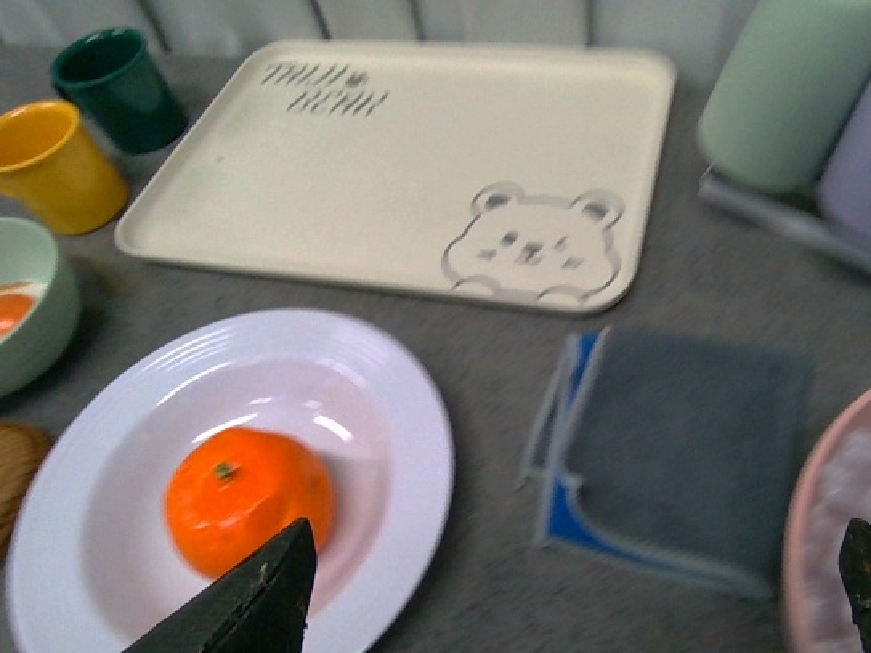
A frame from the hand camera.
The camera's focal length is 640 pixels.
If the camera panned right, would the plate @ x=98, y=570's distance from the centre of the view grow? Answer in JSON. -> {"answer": "yes"}
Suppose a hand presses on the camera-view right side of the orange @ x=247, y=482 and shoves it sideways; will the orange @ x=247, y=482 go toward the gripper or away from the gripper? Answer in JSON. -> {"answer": "away from the gripper"}
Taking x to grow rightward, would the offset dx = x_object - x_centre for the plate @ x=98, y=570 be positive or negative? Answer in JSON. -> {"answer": "negative"}
